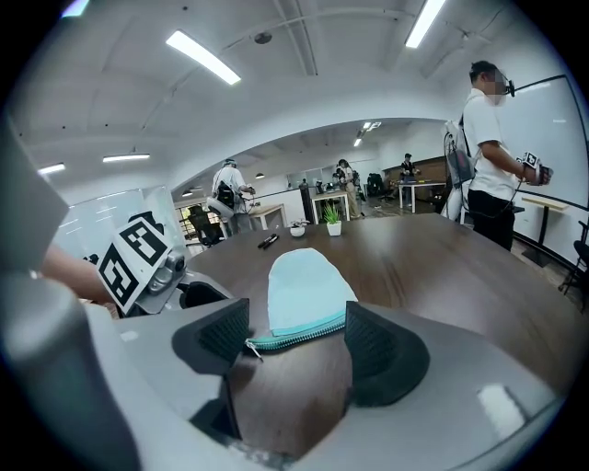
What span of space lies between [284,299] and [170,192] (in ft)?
17.46

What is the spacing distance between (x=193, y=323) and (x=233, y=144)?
11.709ft

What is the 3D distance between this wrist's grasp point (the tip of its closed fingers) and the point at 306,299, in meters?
0.12

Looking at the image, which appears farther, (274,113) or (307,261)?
(274,113)

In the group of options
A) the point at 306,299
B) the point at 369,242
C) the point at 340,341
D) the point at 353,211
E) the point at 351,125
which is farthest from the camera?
the point at 353,211

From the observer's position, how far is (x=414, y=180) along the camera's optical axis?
2676 mm

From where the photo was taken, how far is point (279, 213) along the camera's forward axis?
9.296 feet

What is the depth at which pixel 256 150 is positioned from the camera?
281.3cm

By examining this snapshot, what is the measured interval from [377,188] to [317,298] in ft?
18.06

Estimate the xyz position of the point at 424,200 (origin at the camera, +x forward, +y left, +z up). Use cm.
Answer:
(290.6, -343.3, 90.5)

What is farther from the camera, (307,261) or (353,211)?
(353,211)

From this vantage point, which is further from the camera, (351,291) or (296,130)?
(296,130)

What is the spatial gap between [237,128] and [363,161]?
416.7cm

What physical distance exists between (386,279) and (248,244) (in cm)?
57.6

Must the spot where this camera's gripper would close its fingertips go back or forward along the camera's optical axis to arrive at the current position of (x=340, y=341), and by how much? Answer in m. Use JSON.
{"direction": "forward", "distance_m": 0.041}

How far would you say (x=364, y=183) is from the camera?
4670 mm

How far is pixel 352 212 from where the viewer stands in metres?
3.23

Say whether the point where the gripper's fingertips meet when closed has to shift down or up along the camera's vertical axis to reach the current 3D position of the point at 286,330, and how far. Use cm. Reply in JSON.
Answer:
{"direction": "down", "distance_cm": 7.7}

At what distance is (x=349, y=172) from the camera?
2.90 m

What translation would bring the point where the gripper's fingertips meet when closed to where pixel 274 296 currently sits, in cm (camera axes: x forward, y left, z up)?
(12.5, 3.3, -5.9)

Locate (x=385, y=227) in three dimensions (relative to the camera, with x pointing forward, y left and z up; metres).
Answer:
(0.485, -0.340, 0.023)

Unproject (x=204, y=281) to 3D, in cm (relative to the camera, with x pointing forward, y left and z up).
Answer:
(18.3, 14.1, -7.4)

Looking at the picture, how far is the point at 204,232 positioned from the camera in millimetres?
2450

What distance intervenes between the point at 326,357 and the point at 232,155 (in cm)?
355.6

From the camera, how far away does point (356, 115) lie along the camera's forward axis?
1.91 meters

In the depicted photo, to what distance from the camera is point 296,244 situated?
51.3 centimetres

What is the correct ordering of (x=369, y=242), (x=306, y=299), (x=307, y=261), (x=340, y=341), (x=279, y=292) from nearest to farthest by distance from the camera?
(x=340, y=341) → (x=306, y=299) → (x=279, y=292) → (x=307, y=261) → (x=369, y=242)
